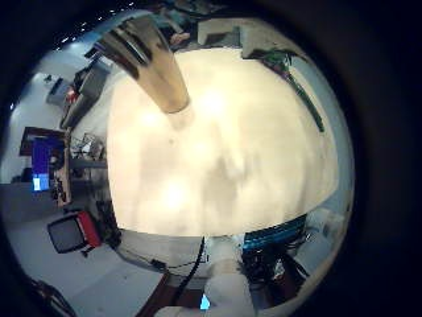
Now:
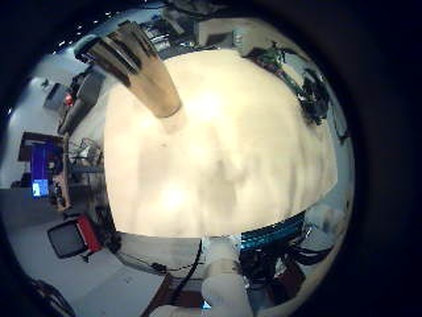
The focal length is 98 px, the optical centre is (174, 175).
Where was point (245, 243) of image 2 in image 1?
[249, 244]
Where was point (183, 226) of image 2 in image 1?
[185, 225]
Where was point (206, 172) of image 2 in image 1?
[212, 170]
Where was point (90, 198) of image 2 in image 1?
[91, 193]
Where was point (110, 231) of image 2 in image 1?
[110, 227]
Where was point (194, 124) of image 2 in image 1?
[202, 121]
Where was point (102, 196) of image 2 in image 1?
[103, 191]
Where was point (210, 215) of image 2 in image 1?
[214, 214]
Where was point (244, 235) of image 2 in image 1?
[248, 236]
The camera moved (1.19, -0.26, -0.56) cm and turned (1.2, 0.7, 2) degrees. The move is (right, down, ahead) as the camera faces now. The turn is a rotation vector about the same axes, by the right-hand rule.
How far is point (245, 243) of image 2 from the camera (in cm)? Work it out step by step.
In image 1: (249, 244)
Lens distortion: too large to triangulate
Depth ~ 24.2 cm
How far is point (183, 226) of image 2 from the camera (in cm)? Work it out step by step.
In image 1: (185, 225)
Lens distortion: small
Without the rotation = (185, 225) rotated by (-1.2, -0.7, -2) degrees = (186, 227)
Shift in x = 186 - 183 = 3 px, too small to triangulate
Depth ~ 27.6 cm
